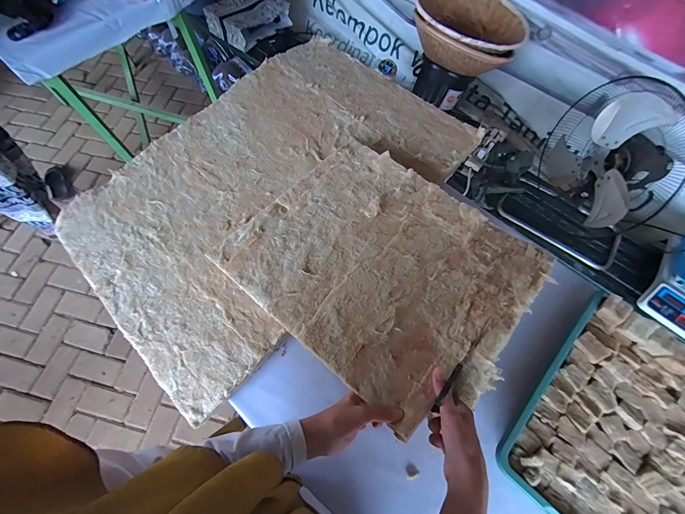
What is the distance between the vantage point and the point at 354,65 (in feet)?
2.590

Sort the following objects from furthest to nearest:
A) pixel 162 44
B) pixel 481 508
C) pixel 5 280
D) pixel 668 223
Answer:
pixel 162 44 > pixel 5 280 > pixel 668 223 > pixel 481 508

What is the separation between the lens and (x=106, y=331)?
1.277m

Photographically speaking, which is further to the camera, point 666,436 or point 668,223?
point 668,223

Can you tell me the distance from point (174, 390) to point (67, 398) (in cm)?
107.3

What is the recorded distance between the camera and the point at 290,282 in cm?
52.4

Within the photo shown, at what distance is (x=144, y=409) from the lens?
1160 mm

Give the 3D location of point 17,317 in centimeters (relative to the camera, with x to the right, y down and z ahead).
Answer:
(-134.6, 25.1, 126.0)

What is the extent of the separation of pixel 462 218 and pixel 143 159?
687 millimetres

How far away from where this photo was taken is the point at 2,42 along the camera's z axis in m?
0.939

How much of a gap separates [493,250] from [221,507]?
0.510 m

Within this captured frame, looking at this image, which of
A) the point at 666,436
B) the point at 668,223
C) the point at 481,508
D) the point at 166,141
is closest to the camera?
the point at 481,508

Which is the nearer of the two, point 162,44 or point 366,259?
point 366,259

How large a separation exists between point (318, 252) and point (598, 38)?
4.224 ft

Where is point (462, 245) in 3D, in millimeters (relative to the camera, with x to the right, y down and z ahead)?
(215, -21, 542)

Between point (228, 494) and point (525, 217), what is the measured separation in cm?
122.3

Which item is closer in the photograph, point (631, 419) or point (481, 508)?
point (481, 508)

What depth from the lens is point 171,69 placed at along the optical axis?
2082 mm

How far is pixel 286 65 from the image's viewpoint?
779 mm

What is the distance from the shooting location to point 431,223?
565 mm

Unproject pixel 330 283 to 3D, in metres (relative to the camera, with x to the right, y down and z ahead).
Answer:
(-0.020, 0.046, 0.525)

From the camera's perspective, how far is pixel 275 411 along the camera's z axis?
1.670 feet

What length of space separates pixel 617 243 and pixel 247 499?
4.353 feet
